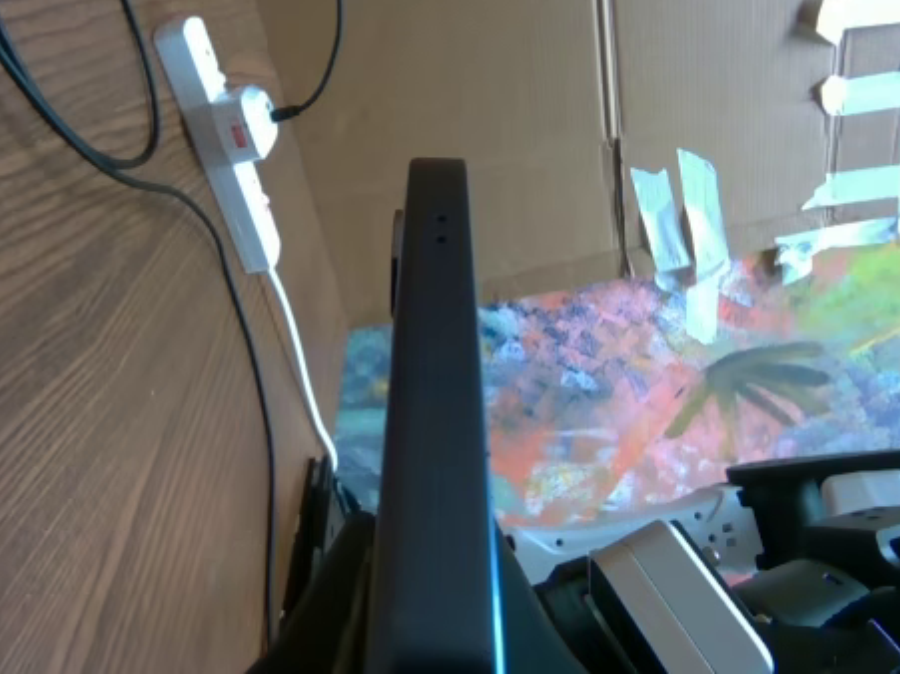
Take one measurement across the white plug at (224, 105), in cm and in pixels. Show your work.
Physical size: about 19.8 cm
Edge pixels: (191, 18), (279, 249)
Size in the image = sqrt((279 - 191)^2 + (249 - 18)^2) = 247 px
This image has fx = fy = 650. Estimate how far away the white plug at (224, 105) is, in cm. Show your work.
Distance = focal length * physical size / size in the image = 650 * 19.8 / 247 = 52.1 cm
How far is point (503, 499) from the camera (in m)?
1.246
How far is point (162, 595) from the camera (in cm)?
33.1
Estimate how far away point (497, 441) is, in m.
1.180
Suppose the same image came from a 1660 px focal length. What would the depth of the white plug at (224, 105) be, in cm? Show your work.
Distance = focal length * physical size / size in the image = 1660 * 19.8 / 247 = 133.1 cm
